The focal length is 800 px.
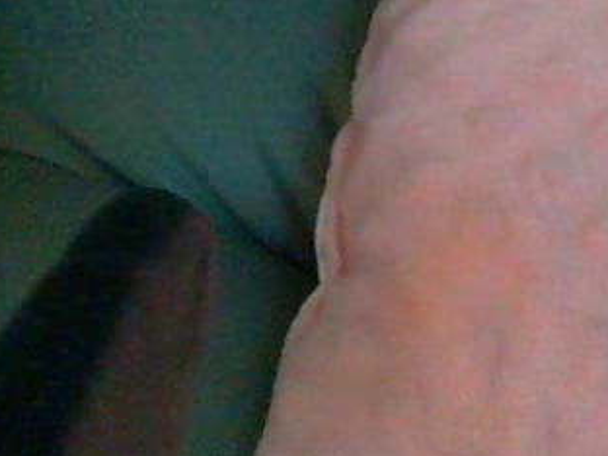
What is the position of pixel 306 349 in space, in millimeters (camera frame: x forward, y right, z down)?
(186, 1, 28)

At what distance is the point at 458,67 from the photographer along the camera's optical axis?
0.18 m

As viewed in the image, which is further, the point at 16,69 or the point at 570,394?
the point at 16,69

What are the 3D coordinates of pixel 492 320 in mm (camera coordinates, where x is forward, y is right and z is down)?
(161, 39, 19)

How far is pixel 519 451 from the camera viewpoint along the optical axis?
15.3 cm

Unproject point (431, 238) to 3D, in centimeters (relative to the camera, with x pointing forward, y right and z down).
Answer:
(17.5, 2.9, 0.2)

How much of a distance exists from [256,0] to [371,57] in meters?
0.05

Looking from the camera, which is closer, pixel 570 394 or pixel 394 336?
pixel 570 394

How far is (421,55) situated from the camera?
0.19 m

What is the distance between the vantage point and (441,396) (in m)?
0.16

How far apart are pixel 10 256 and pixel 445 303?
11.4 centimetres

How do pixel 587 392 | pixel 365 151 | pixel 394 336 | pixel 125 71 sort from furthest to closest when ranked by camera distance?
pixel 125 71 > pixel 365 151 > pixel 394 336 > pixel 587 392

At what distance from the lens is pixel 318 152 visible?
0.763 feet

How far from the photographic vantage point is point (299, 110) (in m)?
0.23

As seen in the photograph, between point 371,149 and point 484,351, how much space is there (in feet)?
0.20

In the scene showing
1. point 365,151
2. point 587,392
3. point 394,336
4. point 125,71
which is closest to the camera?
point 587,392

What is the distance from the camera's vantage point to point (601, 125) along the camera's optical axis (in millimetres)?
164

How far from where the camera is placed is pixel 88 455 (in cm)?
6.8

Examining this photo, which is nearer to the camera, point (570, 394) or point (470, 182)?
point (570, 394)

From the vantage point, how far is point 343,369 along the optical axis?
0.575ft

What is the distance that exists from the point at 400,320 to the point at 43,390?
0.12m

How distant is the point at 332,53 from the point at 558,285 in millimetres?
116
